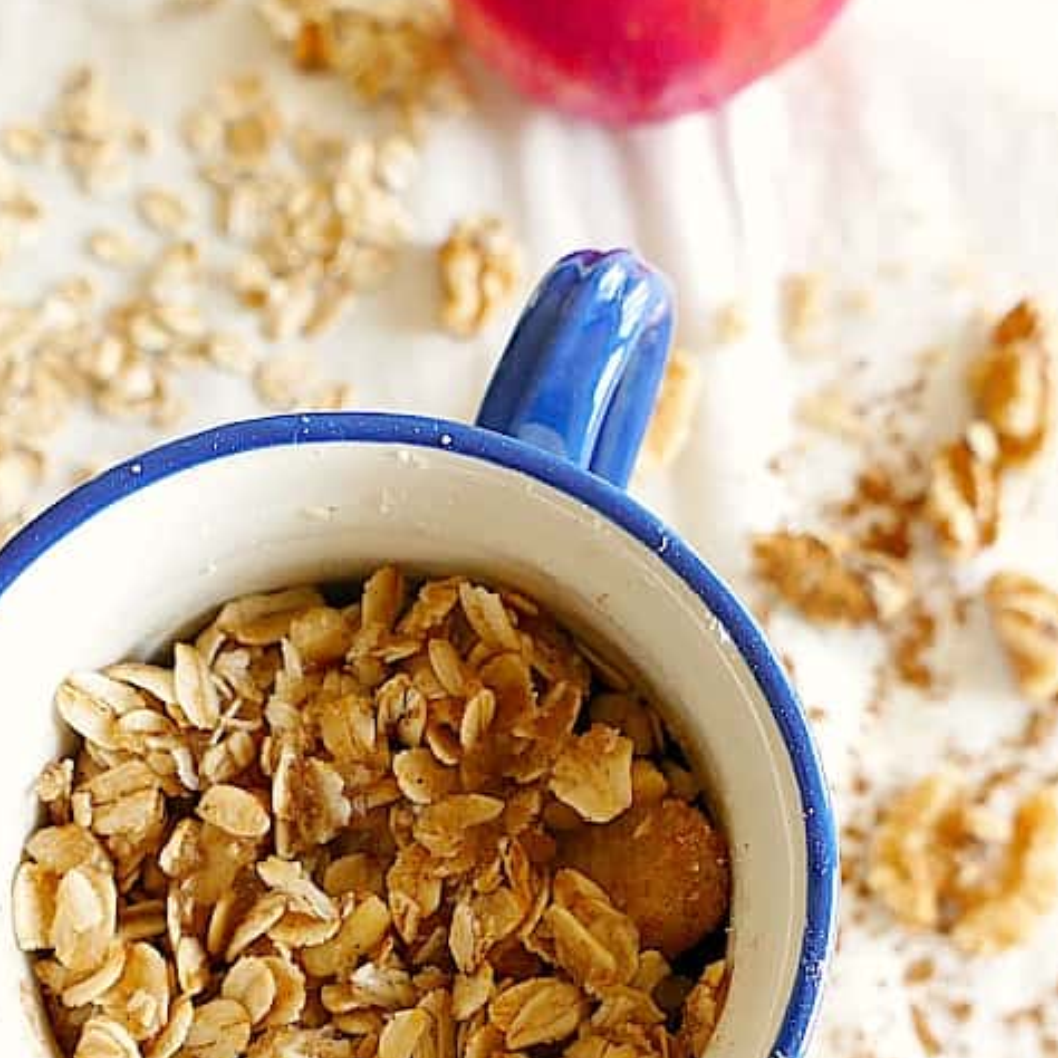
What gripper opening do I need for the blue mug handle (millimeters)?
15 millimeters
